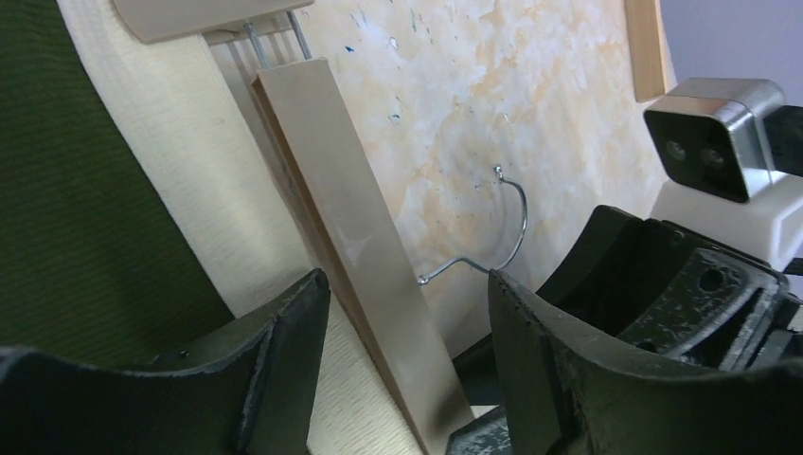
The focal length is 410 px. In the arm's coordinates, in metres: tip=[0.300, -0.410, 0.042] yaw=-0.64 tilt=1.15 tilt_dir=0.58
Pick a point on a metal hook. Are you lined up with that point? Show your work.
Metal hook: pixel (447, 264)
Going straight down, the gripper lands at: (400, 280)
Offset right in the picture ≈ 0.046 m
Offset up in the picture ≈ 0.010 m
Picture right, in the arm's axes = (cos(yaw), sin(yaw)) = (cos(-0.64), sin(-0.64)) = (0.802, -0.597)
Picture up, in the arm's axes = (-sin(yaw), cos(yaw)) = (0.597, 0.802)
Move = offset right × picture right + offset up × picture up = 0.046 × (0.802, -0.597) + 0.010 × (0.597, 0.802) = (0.043, -0.019) m
New position = tip + move = (0.300, -0.410) + (0.043, -0.019) = (0.343, -0.429) m
Distance to move = √(0.043² + (-0.019)²) = 0.047 m
Lined up (within 0.02 m)? 0.047 ≥ 0.02, so no
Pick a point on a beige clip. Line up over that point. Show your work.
Beige clip: pixel (160, 19)
Going straight down, the gripper lands at: (400, 280)
Offset right in the picture ≈ -0.084 m
Offset up in the picture ≈ 0.073 m
Picture right, in the arm's axes = (cos(yaw), sin(yaw)) = (cos(-0.64), sin(-0.64)) = (0.802, -0.597)
Picture up, in the arm's axes = (-sin(yaw), cos(yaw)) = (0.597, 0.802)
Move = offset right × picture right + offset up × picture up = -0.084 × (0.802, -0.597) + 0.073 × (0.597, 0.802) = (-0.024, 0.109) m
New position = tip + move = (0.300, -0.410) + (-0.024, 0.109) = (0.276, -0.301) m
Distance to move = √((-0.024)² + 0.109²) = 0.112 m
Lined up already (within 0.02 m)? 0.112 ≥ 0.02, so no
